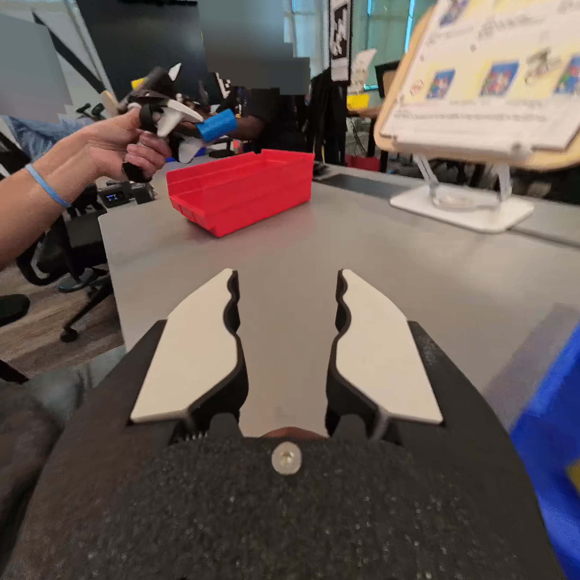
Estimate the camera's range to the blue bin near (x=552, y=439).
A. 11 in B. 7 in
B
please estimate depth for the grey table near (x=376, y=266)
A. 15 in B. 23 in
A
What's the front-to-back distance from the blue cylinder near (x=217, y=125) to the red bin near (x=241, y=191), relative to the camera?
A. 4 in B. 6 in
A
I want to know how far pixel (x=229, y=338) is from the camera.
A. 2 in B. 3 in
B
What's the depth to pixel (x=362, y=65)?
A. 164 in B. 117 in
B
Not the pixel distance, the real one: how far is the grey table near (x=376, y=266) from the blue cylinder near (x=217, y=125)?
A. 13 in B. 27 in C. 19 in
A
